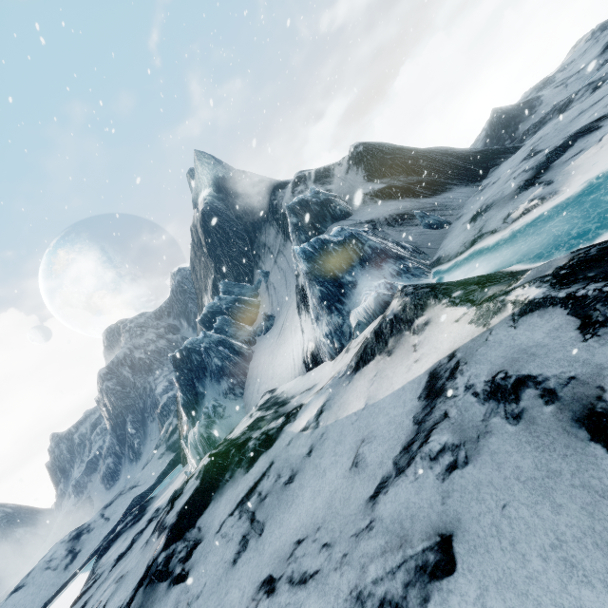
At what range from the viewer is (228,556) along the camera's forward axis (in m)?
6.66

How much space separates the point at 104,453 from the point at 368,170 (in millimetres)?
68488

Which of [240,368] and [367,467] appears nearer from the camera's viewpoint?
[367,467]

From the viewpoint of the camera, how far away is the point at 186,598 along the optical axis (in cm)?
648

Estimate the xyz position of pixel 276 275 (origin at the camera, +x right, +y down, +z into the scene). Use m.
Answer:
(-2.85, -3.05, 32.00)

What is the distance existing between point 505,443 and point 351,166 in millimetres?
29927

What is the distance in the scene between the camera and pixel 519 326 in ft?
15.1

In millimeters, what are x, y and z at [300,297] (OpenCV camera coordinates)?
(-225, -419, 20609)

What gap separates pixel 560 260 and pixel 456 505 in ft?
15.7

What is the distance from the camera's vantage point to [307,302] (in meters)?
19.3

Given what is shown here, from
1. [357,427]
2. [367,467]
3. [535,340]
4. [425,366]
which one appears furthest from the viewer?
[357,427]

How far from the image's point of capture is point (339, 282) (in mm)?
17031

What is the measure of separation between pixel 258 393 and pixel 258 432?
327 inches

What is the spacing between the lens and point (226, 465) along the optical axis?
10.6m

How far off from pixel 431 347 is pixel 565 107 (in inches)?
1074

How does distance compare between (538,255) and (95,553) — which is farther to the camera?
(95,553)

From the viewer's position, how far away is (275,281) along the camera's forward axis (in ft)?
104

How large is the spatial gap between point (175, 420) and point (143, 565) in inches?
1489

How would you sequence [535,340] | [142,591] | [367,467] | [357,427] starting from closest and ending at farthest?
[535,340], [367,467], [357,427], [142,591]

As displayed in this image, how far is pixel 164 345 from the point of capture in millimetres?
66125

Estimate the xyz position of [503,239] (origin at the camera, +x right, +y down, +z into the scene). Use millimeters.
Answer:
(7242, -2333, 11062)

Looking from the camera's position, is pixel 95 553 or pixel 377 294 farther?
pixel 95 553

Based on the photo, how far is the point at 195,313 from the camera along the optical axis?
2800 inches
